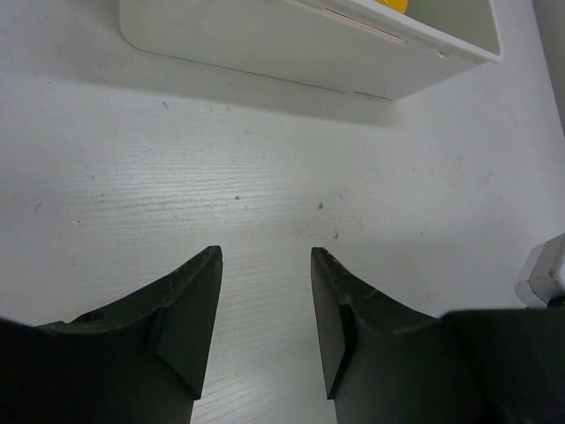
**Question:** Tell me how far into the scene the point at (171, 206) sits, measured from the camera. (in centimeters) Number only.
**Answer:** 20.5

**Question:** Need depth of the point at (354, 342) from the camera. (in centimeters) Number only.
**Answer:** 6.9

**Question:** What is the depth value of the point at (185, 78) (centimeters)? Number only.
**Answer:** 22.4

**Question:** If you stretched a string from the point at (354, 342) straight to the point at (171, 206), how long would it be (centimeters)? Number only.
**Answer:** 16.2

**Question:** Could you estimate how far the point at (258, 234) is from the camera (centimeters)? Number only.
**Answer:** 23.3

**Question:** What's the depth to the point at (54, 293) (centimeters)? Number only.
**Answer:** 16.7

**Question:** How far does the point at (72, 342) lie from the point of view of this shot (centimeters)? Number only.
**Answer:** 4.4

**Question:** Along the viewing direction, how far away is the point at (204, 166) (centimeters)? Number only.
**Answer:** 22.1

